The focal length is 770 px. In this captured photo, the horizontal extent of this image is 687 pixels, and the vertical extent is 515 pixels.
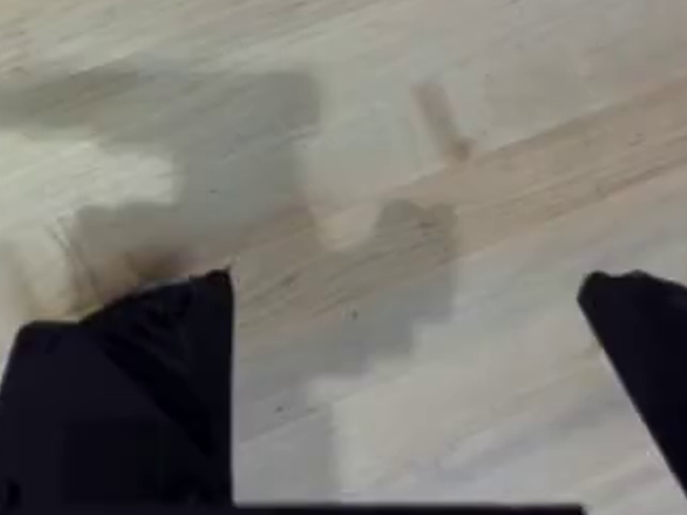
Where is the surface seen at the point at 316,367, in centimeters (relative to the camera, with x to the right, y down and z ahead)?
(-1.4, 5.6, 39.5)

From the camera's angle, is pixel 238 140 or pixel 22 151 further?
pixel 238 140

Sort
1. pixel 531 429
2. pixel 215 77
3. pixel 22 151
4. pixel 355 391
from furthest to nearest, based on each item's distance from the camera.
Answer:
pixel 531 429
pixel 355 391
pixel 215 77
pixel 22 151

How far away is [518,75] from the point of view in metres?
0.412

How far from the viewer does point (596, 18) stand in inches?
16.61

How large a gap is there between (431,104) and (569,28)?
0.085 meters

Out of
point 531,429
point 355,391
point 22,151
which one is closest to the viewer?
point 22,151

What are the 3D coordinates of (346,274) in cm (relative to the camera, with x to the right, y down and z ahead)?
(0.1, 0.8, 39.5)

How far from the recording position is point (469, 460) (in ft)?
1.388

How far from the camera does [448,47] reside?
0.400 m

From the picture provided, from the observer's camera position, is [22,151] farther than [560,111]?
No

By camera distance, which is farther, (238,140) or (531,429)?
(531,429)

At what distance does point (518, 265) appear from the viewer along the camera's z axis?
421mm

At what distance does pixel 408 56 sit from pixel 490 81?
46 mm

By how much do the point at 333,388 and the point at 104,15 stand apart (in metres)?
0.215

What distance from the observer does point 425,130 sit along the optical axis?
1.314 ft

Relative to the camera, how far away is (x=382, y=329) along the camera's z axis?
1.323 feet

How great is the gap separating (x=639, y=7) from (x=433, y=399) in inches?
9.15

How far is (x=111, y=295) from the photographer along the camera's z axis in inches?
14.23

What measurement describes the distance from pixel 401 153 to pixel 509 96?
65 mm

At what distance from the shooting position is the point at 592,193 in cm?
43.0

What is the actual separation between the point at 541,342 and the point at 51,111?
0.278 metres

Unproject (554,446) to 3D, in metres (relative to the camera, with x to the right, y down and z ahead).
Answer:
(0.111, 0.101, 0.437)
